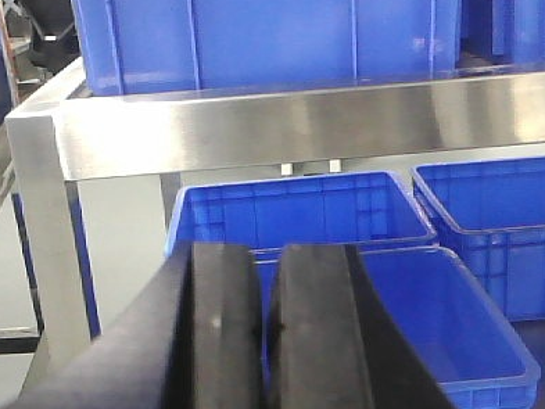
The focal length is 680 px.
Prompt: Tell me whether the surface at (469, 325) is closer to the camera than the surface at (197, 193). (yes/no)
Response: yes

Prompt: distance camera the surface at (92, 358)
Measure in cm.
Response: The surface at (92, 358) sits about 8.3 centimetres away.

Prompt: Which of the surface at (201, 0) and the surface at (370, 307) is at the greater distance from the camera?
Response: The surface at (201, 0) is deeper.

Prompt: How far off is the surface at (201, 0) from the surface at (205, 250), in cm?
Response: I'd say 47.0 centimetres.

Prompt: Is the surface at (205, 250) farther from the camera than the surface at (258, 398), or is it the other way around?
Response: Looks like the surface at (205, 250).

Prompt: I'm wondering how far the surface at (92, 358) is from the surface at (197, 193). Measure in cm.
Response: They're about 120.9 centimetres apart.

